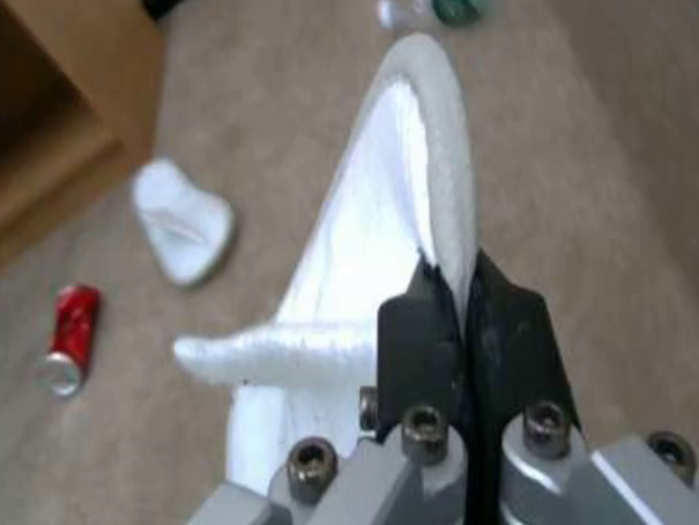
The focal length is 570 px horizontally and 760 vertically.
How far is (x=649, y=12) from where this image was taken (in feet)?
1.910

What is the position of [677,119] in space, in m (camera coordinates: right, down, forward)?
(0.308, -0.101, 0.505)

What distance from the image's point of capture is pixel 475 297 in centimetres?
11.7

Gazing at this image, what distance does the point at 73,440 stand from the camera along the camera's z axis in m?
0.749

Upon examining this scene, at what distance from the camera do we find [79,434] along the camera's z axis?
0.747m

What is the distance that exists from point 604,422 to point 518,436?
0.378m

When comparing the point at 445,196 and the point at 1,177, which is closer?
the point at 445,196

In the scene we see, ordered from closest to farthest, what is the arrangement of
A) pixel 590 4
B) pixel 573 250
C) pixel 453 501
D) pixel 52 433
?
pixel 453 501, pixel 573 250, pixel 590 4, pixel 52 433

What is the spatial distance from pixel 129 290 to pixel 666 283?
0.698 metres

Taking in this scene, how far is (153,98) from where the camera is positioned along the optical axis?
3.576ft

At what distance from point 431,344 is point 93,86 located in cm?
97.7

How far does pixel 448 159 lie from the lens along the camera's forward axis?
0.423 feet

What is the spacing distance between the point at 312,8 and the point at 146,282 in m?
0.426

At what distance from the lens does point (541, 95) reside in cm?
60.6

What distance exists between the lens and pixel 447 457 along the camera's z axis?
3.43 inches

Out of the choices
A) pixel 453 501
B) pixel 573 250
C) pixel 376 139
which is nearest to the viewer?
pixel 453 501

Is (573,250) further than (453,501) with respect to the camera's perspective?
Yes

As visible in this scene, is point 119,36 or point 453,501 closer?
point 453,501

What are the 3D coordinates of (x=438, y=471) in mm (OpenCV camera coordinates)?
(14, 24, 85)

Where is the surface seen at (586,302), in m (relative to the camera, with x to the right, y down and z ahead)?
(0.205, 0.026, 0.470)

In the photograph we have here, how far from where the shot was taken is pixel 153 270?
832 mm

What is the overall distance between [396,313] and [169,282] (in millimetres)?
731
